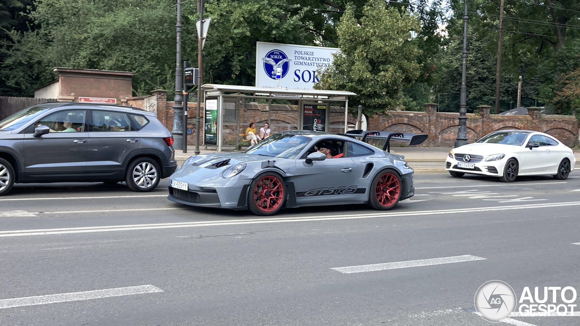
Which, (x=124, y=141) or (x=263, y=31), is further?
(x=263, y=31)

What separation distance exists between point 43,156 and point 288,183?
14.5ft

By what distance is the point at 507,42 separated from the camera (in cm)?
4947

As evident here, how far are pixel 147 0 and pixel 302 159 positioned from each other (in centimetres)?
3111

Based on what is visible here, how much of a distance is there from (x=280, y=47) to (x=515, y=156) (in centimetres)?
1788

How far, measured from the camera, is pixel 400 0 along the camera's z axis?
37.5 meters

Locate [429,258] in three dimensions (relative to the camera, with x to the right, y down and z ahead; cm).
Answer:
(165, 113, 686)

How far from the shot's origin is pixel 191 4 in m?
35.0

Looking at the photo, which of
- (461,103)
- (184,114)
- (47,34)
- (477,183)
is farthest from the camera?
(47,34)

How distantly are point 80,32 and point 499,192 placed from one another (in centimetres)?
2855

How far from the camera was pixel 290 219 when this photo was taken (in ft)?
29.4

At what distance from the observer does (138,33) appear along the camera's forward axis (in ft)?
111

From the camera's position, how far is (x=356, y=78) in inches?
1017

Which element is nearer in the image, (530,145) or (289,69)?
(530,145)

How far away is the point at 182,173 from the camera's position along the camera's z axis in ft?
30.4

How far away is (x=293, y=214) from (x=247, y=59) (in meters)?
29.8

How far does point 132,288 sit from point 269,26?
29.3 metres

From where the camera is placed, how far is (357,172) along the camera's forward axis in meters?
9.96

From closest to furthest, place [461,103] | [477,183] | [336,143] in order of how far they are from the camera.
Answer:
[336,143] → [477,183] → [461,103]

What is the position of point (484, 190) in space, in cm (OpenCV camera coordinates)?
(475, 67, 1414)

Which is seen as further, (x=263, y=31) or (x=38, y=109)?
(x=263, y=31)

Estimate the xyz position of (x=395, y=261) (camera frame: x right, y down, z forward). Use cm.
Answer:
(120, 113, 665)

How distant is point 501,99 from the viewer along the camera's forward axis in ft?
224
